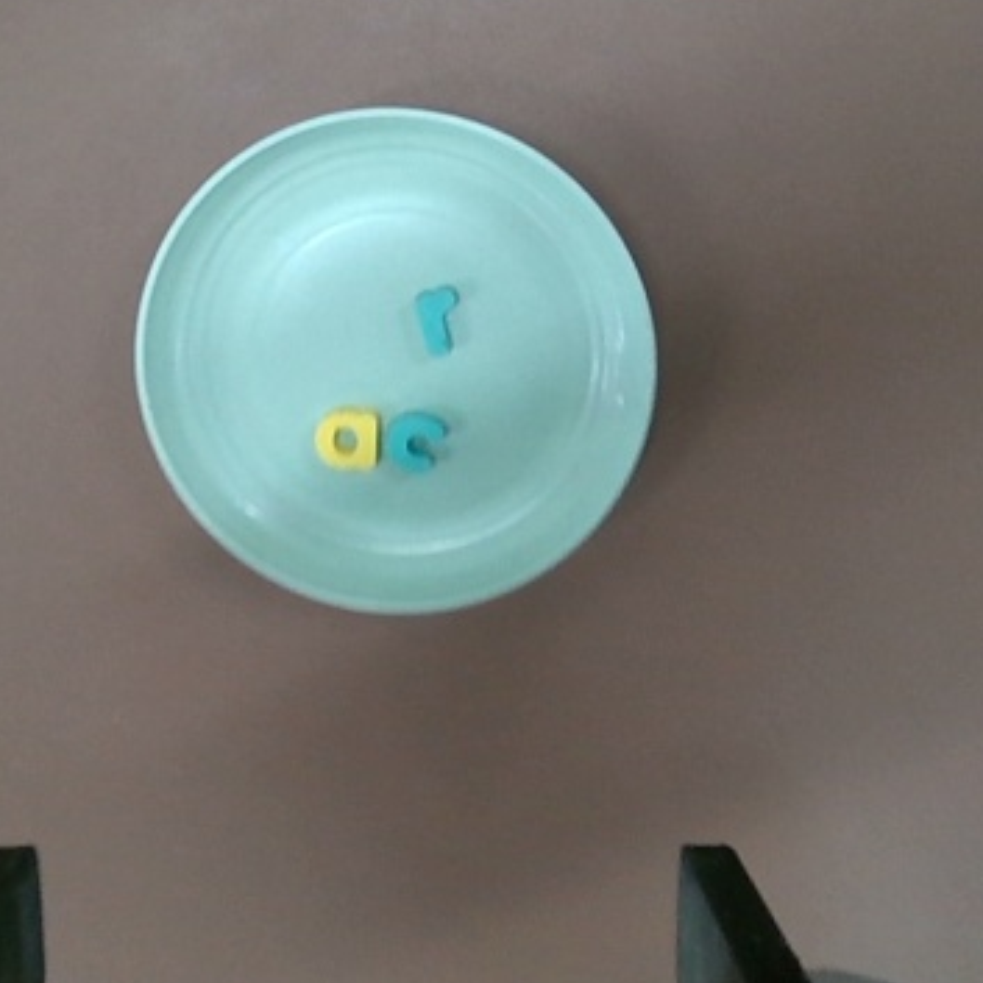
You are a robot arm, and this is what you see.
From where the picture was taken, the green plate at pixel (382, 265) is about 41.8 centimetres away.
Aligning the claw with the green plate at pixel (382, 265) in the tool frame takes 0.9 centimetres to the left and 11.5 centimetres up.
